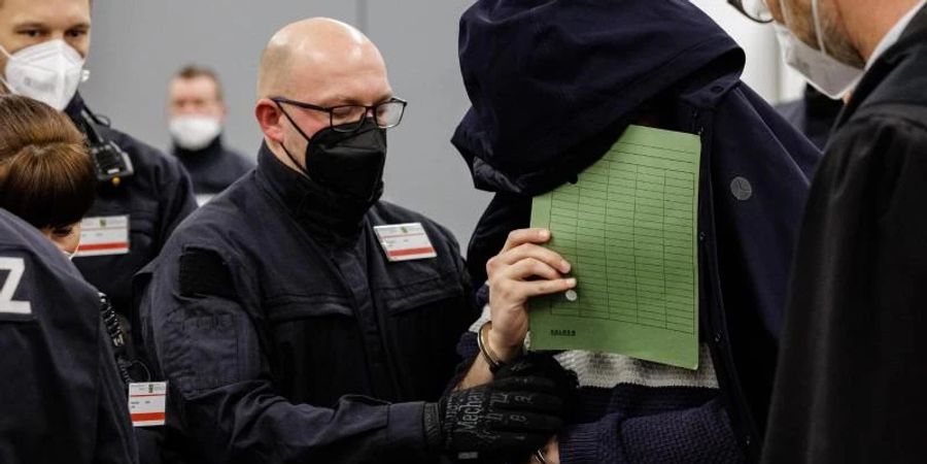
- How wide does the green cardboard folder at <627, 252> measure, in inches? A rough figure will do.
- roughly 10in
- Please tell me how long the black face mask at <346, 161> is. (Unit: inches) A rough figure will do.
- roughly 7in
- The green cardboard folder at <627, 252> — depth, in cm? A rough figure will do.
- roughly 225cm
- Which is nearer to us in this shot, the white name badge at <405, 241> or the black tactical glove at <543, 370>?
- the black tactical glove
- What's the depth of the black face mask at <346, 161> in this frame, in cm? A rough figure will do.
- roughly 271cm
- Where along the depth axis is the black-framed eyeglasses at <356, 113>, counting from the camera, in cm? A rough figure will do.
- roughly 275cm
